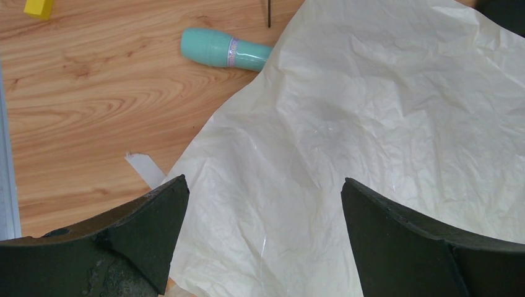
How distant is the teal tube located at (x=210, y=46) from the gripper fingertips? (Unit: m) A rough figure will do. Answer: 0.24 meters.
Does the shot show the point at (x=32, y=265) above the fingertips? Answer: No.
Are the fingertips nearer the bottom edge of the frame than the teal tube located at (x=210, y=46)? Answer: Yes.
